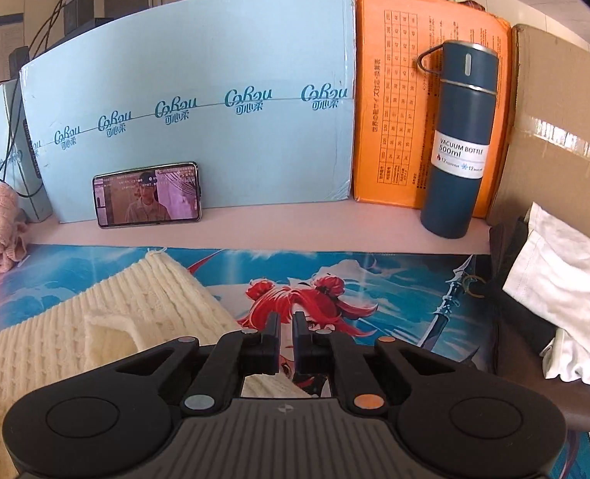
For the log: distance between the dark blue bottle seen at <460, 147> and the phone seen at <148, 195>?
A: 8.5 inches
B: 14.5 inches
B
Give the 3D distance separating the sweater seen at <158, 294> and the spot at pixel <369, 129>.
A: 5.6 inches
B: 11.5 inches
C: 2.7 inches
B
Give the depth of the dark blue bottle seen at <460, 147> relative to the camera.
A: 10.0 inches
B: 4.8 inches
A
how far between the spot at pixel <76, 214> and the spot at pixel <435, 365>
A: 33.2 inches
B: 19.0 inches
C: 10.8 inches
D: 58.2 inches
B
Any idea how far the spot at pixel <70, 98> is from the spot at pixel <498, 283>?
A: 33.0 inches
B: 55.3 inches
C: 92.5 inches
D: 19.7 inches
D
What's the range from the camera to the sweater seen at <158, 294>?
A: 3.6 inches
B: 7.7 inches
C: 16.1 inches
B
